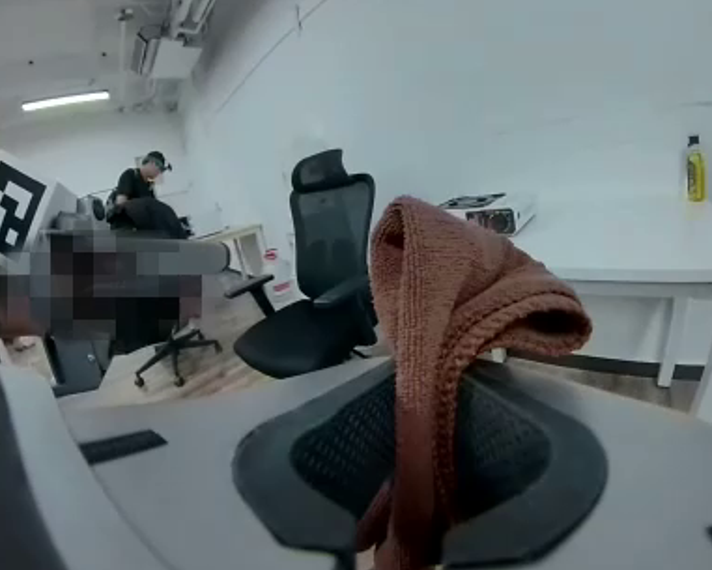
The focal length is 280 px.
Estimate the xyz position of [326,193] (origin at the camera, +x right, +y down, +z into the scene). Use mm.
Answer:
(-154, -431, 1324)

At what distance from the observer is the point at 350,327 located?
114.1 cm

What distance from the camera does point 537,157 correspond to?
0.83m

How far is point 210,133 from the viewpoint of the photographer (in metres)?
3.40

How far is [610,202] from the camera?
66.6 cm

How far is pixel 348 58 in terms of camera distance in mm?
1309

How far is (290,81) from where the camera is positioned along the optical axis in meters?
1.77

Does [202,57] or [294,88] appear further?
[202,57]

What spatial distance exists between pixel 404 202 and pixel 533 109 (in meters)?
1.08

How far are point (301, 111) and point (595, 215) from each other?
193.2 centimetres

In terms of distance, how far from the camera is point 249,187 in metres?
2.90

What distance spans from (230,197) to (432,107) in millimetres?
3055

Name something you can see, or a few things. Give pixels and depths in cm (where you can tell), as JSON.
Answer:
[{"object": "reddish-brown knitted cloth", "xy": [447, 305], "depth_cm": 8.5}, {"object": "stove", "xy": [484, 212], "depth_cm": 67.9}, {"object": "person", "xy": [148, 193]}]

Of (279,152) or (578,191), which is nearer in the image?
(578,191)

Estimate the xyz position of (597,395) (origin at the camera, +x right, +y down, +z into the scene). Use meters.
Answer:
(0.061, 0.033, 0.058)

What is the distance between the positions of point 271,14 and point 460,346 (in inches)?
109.62

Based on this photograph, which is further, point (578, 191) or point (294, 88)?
point (294, 88)

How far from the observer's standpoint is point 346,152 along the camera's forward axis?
63.58 inches
